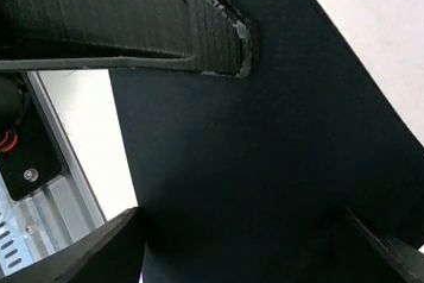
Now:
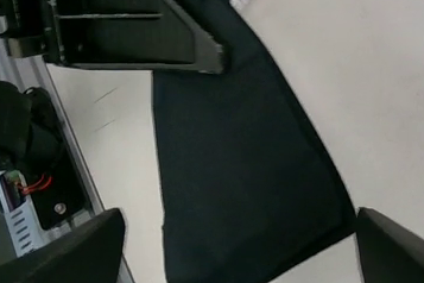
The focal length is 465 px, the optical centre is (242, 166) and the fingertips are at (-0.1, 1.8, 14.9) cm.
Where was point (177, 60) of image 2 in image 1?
[157, 50]
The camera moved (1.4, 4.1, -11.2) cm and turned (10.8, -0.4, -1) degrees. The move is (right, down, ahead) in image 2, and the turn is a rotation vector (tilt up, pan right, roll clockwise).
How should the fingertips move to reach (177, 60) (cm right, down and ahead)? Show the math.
Match in image 1: (157, 50)
Lens distortion: small
Corrected for the turn = (157, 50) rotated by (-10.8, 0.4, 1) degrees = (164, 139)
Parallax in y = 139 - 60 = 79 px
Pixels from centre = 139 - 166 = -27 px
Depth = (focal length × move down - pixels from centre × move ahead) / parallax = (465 × 4.1 - (-27) × (-11.2)) / 79 = (1906.5 - 302.4) / 79 = 1604.1 / 79 = 20.3 cm
Right of the camera = (x - centre x) × depth / focal length = (177 - 242) × 20.3 / 465 = -2.8 cm
Down from the camera = (y - centre y) × depth / focal length = (60 - 166) × 20.3 / 465 = -4.6 cm
Offset = (right, down, depth) - fingertips = (-2.8, -4.6, 20.3) - (-0.1, 1.8, 14.9) = (-2.7, -6.4, 5.4) cm
Between the fingers? no
